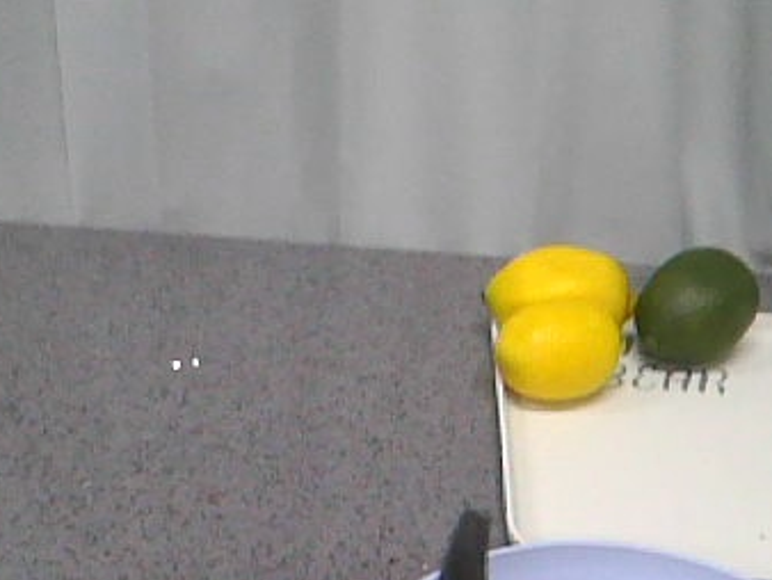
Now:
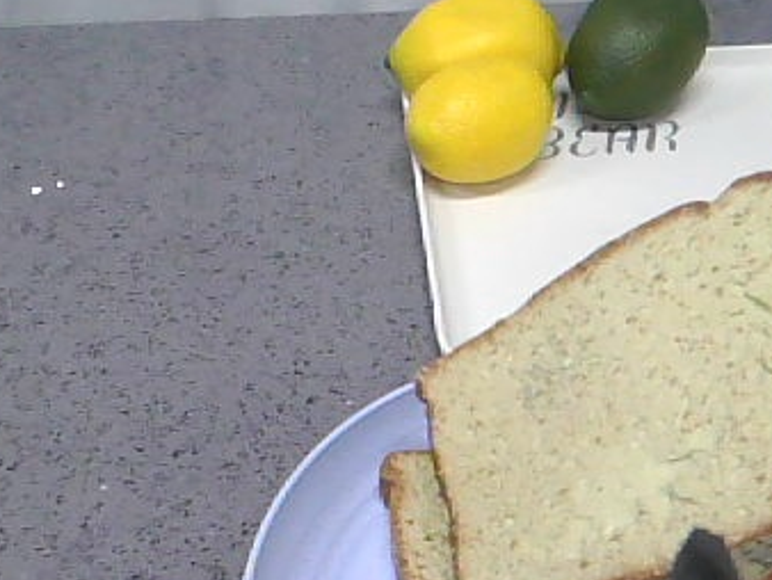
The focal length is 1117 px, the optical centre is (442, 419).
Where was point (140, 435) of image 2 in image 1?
[244, 572]
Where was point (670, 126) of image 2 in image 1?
[720, 374]
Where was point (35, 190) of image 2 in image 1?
[174, 365]
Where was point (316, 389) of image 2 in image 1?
[397, 552]
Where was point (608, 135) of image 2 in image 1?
[666, 375]
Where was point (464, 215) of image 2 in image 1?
[537, 426]
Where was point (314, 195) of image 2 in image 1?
[409, 394]
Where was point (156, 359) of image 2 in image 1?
[263, 512]
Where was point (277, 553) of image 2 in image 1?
out of view
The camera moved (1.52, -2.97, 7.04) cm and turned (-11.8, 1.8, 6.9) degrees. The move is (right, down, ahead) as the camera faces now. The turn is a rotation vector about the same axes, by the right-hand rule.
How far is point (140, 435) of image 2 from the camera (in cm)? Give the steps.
In image 1: (244, 572)
Lens distortion: small
With the camera's turn undone = (244, 572) rotated by (11.8, -1.8, -6.9) degrees = (215, 366)
Parallax in x = 215 - 140 = 75 px
Pixels from centre = 215 - 442 = -227 px
Depth = (focal length * move right - pixels from centre * move ahead) / parallax = (1117 * 1.52 - (-227) * 7.04) / 75 = (1697.84 - (-1598.08)) / 75 = 3295.92 / 75 = 43.9 cm
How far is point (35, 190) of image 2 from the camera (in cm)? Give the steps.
In image 1: (174, 365)
Lens distortion: small
With the camera's turn undone = (174, 365) rotated by (11.8, -1.8, -6.9) degrees = (109, 164)
Parallax in x = 109 - 35 = 74 px
Pixels from centre = 109 - 442 = -333 px
Depth = (focal length * move right - pixels from centre * move ahead) / parallax = (1117 * 1.52 - (-333) * 7.04) / 74 = (1697.84 - (-2344.32)) / 74 = 4042.16 / 74 = 54.6 cm
